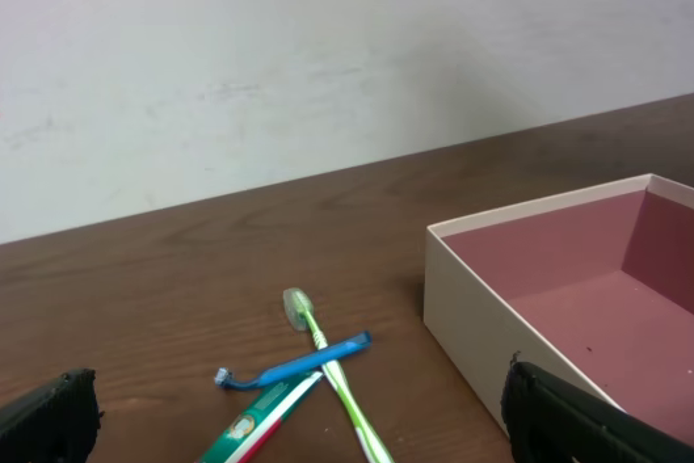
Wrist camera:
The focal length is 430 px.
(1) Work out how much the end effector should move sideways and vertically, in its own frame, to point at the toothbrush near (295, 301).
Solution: right 0.3 cm and down 13.9 cm
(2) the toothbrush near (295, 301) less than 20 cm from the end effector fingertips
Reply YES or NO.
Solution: NO
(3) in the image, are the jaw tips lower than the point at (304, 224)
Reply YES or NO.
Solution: YES
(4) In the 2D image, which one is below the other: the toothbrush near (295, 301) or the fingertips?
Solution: the fingertips
